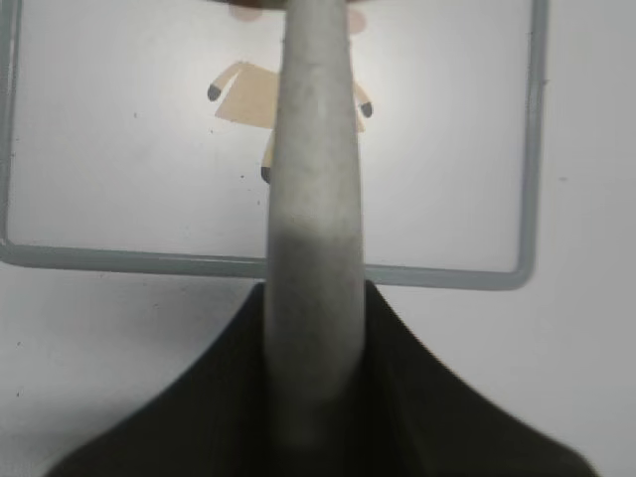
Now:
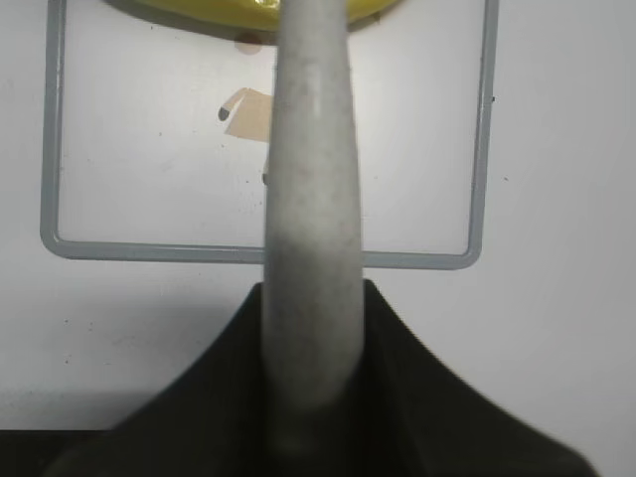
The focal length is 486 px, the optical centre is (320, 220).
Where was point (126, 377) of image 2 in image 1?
[89, 412]
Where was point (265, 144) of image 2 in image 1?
[266, 131]
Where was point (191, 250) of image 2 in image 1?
[170, 260]
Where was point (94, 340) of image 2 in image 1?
[51, 366]
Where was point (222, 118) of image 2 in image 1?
[212, 98]
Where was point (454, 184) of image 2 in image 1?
[497, 185]
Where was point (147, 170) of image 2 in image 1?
[118, 160]
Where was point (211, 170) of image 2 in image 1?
[197, 161]
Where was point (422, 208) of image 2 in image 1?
[457, 214]
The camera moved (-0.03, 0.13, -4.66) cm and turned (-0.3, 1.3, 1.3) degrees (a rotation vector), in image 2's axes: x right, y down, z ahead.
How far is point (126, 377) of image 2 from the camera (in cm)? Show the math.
Match in image 1: (89, 412)
Lens distortion: small
Corrected for the turn = (89, 412) rotated by (0.3, -1.3, -1.3) degrees = (80, 417)
Shift in x = 80 - 126 = -46 px
Pixels from centre = 80 - 320 = -240 px
Depth = (focal length * move right - pixels from centre * move ahead) / shift = (486 * (-0.03) - (-240) * (-4.66)) / (-46) = (-14.58 - 1118.4) / (-46) = -1132.98 / (-46) = 24.6 cm
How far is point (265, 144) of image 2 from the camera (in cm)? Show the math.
Match in image 1: (266, 131)
Lens distortion: small
Corrected for the turn = (266, 131) rotated by (0.3, -1.3, -1.3) degrees = (253, 129)
Shift in y = 129 - 144 = -15 px
Pixels from centre = 129 - 220 = -91 px
Depth = (focal length * move down - pixels from centre * move ahead) / shift = (486 * 0.13 - (-91) * (-4.66)) / (-15) = (63.18 - 424.06) / (-15) = -360.88 / (-15) = 24.1 cm
